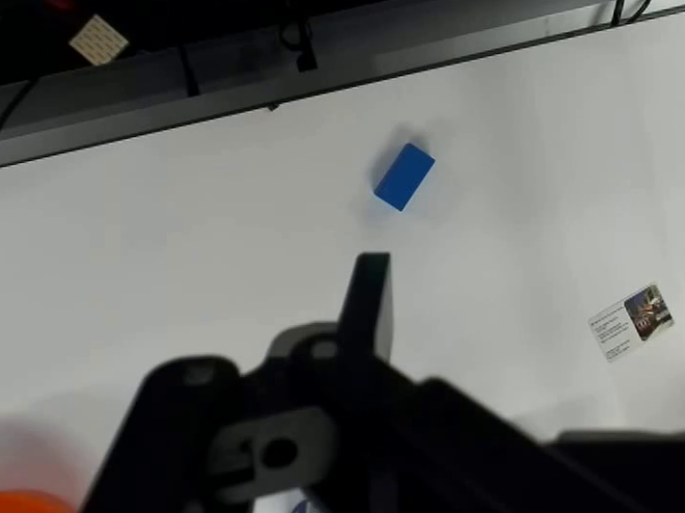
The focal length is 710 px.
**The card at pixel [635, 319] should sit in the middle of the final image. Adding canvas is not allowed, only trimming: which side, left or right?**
left

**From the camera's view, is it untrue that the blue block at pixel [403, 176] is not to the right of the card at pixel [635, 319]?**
no

